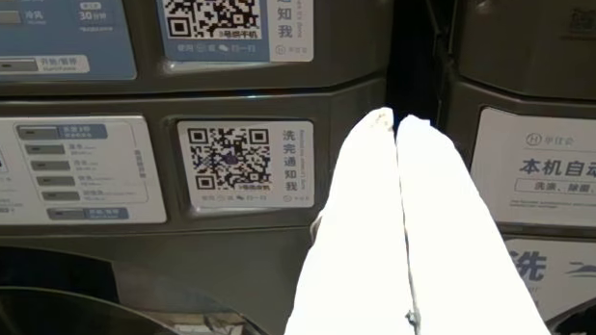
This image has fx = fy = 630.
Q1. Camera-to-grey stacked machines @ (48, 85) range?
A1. around 44.1 cm

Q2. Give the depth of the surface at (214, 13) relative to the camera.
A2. around 41.2 cm

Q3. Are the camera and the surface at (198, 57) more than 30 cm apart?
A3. yes

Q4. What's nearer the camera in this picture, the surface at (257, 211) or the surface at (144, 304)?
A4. the surface at (257, 211)

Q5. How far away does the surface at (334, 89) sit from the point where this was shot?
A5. around 45.4 cm

